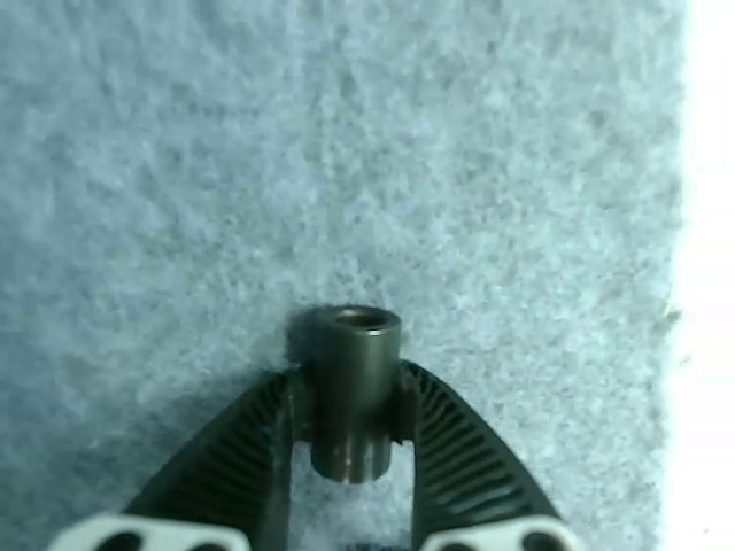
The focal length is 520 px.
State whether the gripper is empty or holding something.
holding something
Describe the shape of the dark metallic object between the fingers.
a hollow cylinder
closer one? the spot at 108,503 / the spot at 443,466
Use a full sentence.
Comparing the spot at 108,503 with the spot at 443,466, the nearer to the camera is the spot at 443,466.
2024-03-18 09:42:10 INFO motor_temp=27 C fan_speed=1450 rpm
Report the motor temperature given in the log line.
27 C
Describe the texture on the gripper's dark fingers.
The fingers have a row of parallel ridges along them.
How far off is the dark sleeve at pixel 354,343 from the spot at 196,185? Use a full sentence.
Measured point to point, the spot at 196,185 and the dark sleeve at pixel 354,343 are 45mm apart.
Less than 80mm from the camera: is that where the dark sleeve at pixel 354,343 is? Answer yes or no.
no
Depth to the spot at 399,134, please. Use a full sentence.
Along the camera's viewing axis, the spot at 399,134 is 109mm out.
